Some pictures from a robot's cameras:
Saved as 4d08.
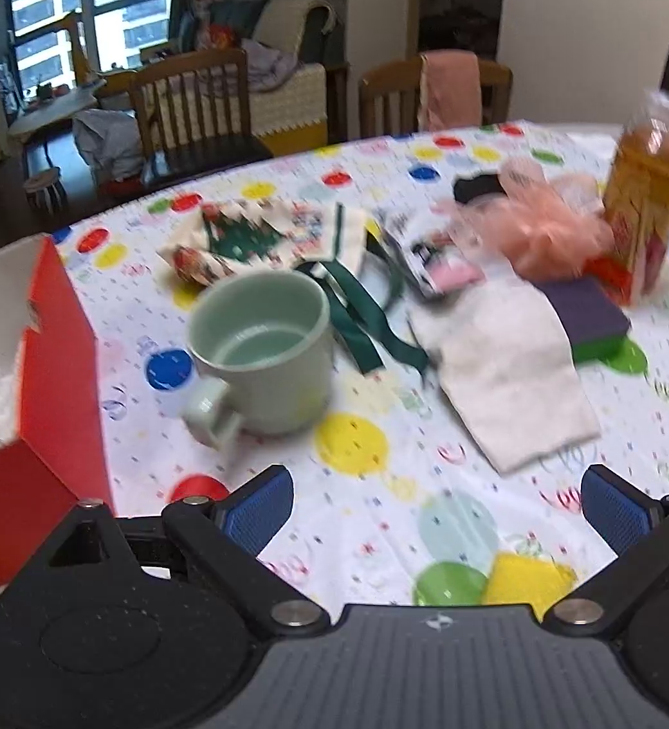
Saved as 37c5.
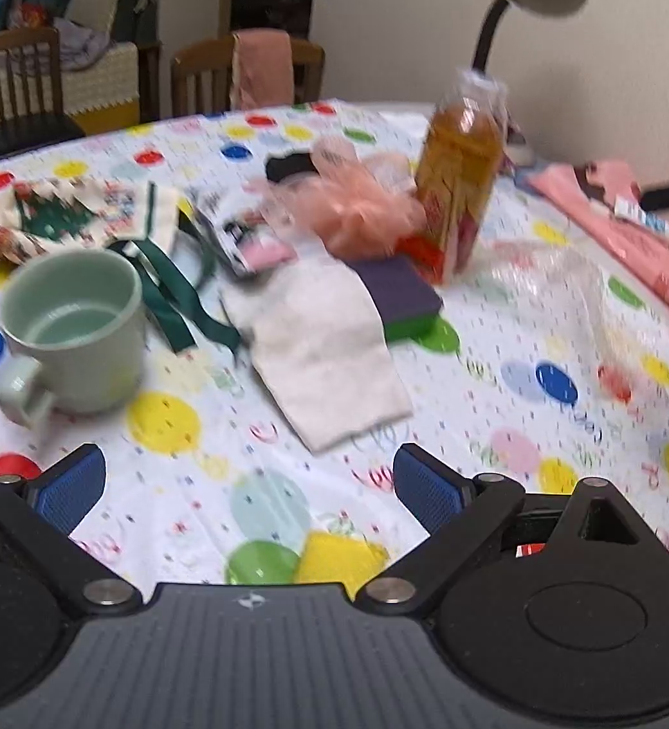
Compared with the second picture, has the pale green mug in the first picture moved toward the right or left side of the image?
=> right
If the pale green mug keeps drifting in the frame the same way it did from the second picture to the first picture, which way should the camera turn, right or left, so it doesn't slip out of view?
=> right
